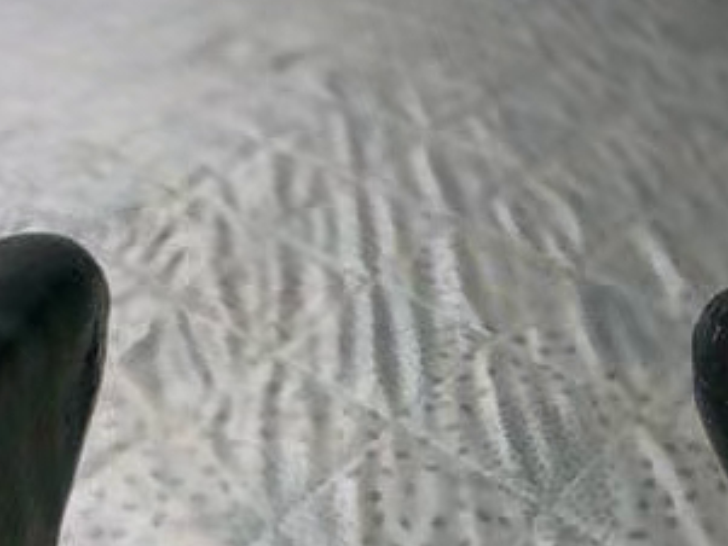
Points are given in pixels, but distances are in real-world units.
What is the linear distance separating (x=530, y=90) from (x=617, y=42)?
5.38 inches

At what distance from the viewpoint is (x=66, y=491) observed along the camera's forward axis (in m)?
0.096

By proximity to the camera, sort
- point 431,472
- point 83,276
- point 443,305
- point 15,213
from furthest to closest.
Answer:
point 15,213, point 443,305, point 431,472, point 83,276

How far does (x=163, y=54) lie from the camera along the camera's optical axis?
938 mm

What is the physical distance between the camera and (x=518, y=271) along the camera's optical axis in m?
0.658

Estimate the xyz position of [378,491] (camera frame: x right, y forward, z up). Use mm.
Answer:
(7, 510, -113)

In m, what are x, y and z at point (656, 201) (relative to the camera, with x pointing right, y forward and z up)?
(0.215, 0.725, 0.052)

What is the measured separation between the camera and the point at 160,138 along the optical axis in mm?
809

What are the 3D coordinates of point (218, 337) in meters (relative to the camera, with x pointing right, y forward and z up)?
(-0.091, 0.610, -0.040)

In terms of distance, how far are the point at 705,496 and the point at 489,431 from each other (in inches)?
4.52

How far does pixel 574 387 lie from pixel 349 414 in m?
0.131

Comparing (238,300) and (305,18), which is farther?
(305,18)

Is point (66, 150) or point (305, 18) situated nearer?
point (66, 150)

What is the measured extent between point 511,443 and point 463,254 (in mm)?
174

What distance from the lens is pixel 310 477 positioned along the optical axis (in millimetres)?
519

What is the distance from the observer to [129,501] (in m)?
0.508

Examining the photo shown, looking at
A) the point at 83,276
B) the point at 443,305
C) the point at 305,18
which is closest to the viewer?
the point at 83,276

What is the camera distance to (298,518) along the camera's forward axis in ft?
1.631

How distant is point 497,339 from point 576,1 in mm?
552

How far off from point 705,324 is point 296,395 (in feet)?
1.568

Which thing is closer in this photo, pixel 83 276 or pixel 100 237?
pixel 83 276

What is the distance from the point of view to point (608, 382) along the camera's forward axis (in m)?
0.573

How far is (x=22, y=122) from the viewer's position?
33.00 inches
